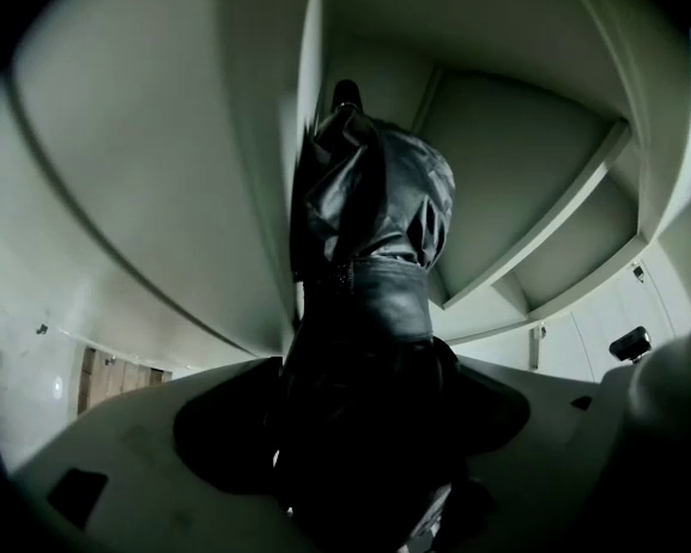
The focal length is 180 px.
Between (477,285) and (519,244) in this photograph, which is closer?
(519,244)

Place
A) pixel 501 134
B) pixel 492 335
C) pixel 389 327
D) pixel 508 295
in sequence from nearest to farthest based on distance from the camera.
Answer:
pixel 389 327 → pixel 501 134 → pixel 492 335 → pixel 508 295

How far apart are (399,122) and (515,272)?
1.297 ft

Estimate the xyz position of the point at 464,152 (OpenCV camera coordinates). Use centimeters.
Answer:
(15.8, -16.7, 18.4)

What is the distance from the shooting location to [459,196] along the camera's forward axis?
0.20 meters

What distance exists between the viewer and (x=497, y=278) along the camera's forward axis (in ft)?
0.54

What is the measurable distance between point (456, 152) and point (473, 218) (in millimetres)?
108

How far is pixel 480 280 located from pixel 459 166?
0.518 feet

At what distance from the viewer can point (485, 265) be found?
0.17 metres

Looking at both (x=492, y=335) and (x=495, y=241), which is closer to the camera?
(x=495, y=241)

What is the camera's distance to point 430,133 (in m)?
0.25

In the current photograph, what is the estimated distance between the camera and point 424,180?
0.10 meters

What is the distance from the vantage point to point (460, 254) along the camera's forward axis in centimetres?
20.4

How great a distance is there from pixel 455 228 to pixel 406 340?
19.1cm

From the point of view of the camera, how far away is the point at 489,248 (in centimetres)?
16.1

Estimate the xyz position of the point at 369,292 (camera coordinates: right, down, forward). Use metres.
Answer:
(0.013, 0.009, 0.096)

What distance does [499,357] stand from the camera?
227 millimetres

